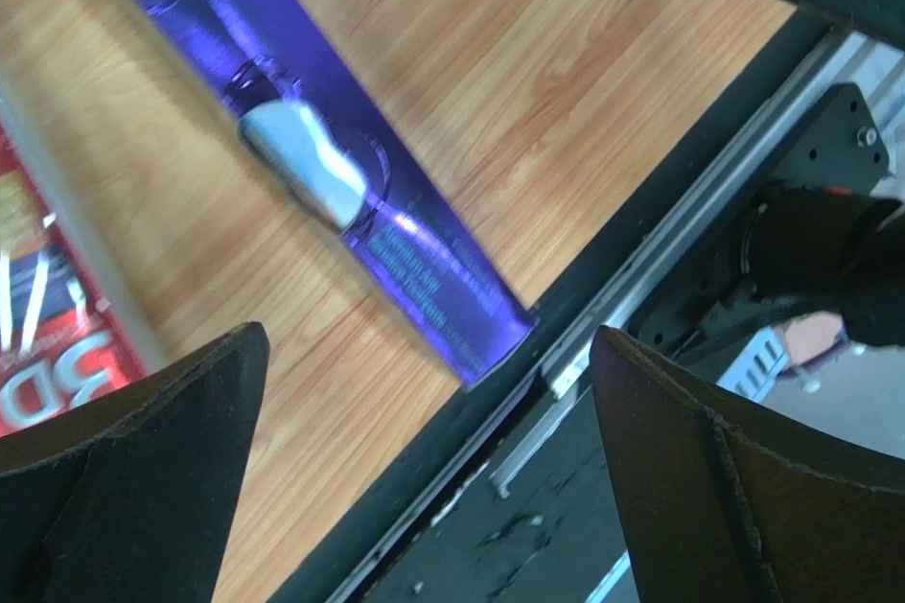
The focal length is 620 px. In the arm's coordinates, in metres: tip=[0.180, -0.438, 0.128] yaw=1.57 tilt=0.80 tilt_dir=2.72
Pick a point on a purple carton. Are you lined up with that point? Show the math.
Purple carton: at (313, 157)
Where the gripper would land if lowered vertically: (317, 264)
Offset right in the image ≈ -0.012 m
Offset up in the image ≈ 0.043 m
Image right, in the arm's axes = (cos(yaw), sin(yaw)) = (cos(1.57), sin(1.57)) = (0.001, 1.000)
Image up, in the arm's axes = (-sin(yaw), cos(yaw)) = (-1.000, 0.001)
Move = offset right · image right + offset up · image up = -0.012 · (0.001, 1.000) + 0.043 · (-1.000, 0.001) = (-0.043, -0.012) m
New position = tip + move = (0.180, -0.438) + (-0.043, -0.012) = (0.137, -0.450) m
Length of the move = √((-0.043)² + (-0.012)²) = 0.045 m
Lined up (within 0.02 m)? 0.045 ≥ 0.02, so no
